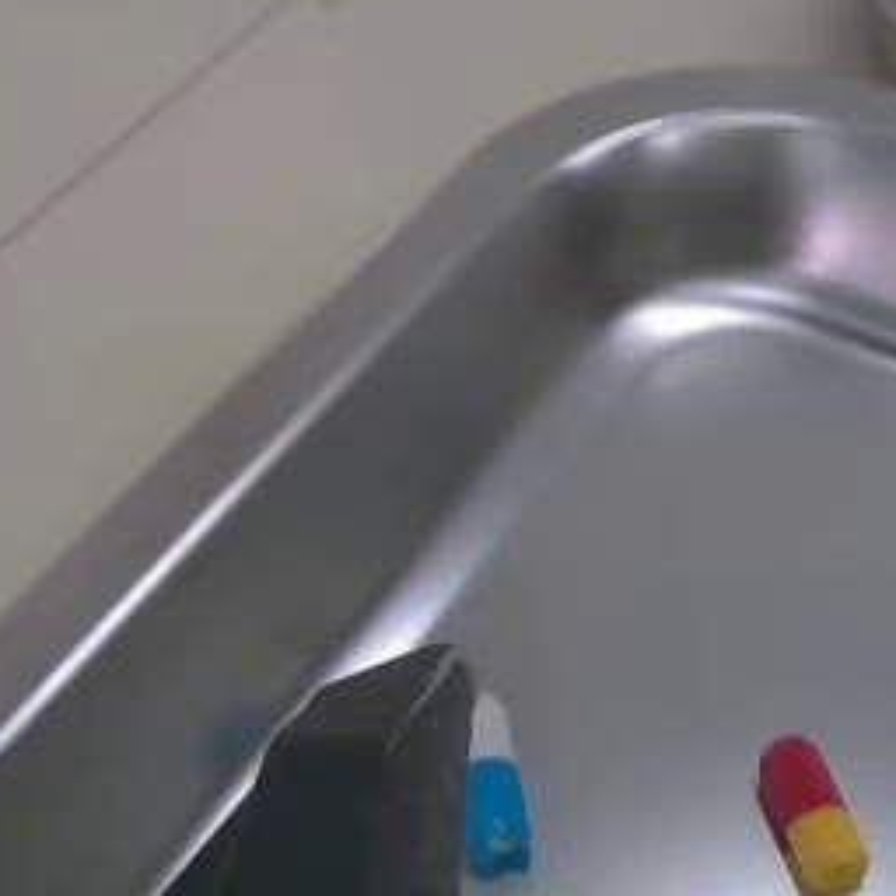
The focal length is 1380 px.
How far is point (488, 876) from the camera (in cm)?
15.3
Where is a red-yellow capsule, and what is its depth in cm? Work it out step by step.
Location: (799, 803)
Edges: (774, 744), (844, 893)
Size in the image = sqrt((844 - 774)^2 + (893 - 744)^2) = 165 px
Physical size: about 1.8 cm
Distance = focal length * physical size / size in the image = 1380 * 1.8 / 165 = 15.1 cm
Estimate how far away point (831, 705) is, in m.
0.165
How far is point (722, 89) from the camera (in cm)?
19.5
